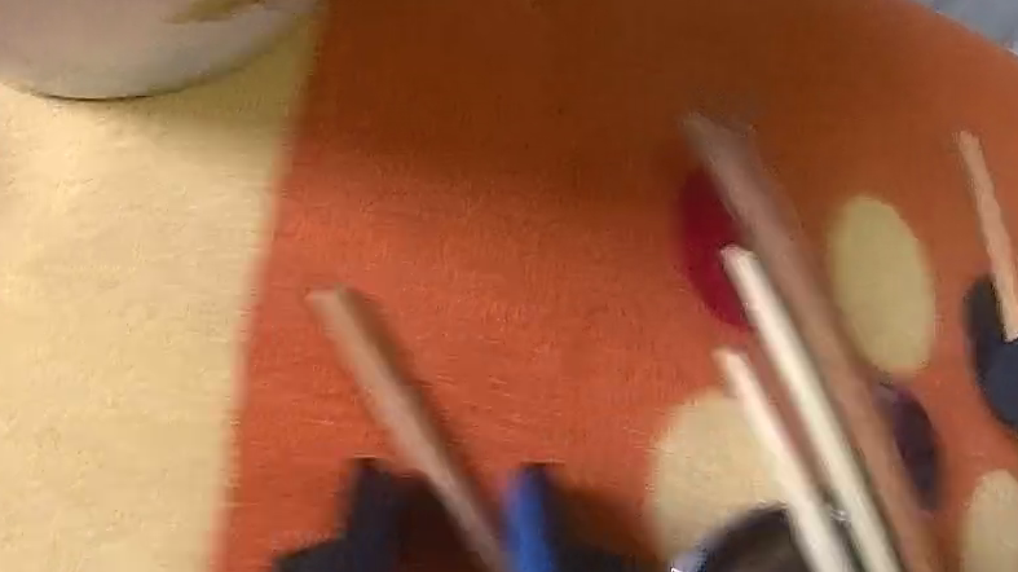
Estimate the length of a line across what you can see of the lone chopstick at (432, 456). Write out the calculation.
True size ≈ 5.7 cm
Edges: (327, 291), (506, 571)
Apparent size = √((506 - 327)² + (571 - 291)²) = 332 px
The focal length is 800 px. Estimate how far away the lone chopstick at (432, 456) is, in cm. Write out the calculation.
Distance from the camera = focal length × true size / apparent size = 800 × 5.7 / 332 = 13.7 cm
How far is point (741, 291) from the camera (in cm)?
15.4
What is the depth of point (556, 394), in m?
0.140
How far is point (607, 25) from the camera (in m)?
0.169
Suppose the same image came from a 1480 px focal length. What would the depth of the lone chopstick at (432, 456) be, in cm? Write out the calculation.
Distance from the camera = focal length × true size / apparent size = 1480 × 5.7 / 332 = 25.4 cm
